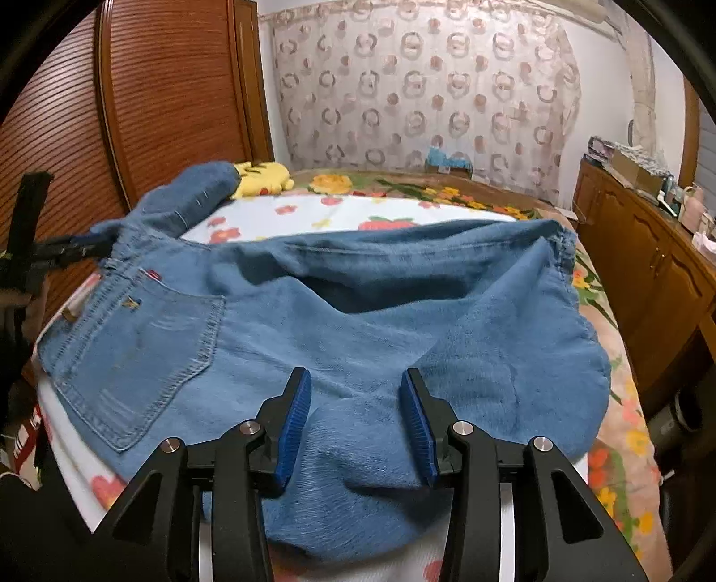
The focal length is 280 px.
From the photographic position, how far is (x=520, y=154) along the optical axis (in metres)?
1.447

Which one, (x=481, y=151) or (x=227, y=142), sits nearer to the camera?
(x=227, y=142)

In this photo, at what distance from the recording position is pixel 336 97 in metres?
1.644

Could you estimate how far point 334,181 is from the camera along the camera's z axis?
1.204 metres

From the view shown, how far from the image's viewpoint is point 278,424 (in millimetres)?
81

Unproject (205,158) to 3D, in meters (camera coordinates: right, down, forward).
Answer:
(-0.626, -0.631, 0.948)

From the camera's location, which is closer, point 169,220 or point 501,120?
point 169,220

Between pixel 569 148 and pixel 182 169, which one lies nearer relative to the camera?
pixel 182 169

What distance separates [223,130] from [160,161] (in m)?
0.385

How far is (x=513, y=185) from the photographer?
1600 mm

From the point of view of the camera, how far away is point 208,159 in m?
0.969

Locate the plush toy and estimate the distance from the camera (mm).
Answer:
[264,177], 1050 mm

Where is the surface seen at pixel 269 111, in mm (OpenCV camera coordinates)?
(-655, -1542, 1742)

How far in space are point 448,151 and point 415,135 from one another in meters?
0.255

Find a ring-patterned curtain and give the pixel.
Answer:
(425, 90)

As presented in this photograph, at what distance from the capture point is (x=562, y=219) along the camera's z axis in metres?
0.968

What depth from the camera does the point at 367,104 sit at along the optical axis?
162.1 cm

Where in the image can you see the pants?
[358, 323]

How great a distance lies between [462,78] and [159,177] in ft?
6.048

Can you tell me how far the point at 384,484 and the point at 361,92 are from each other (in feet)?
7.156
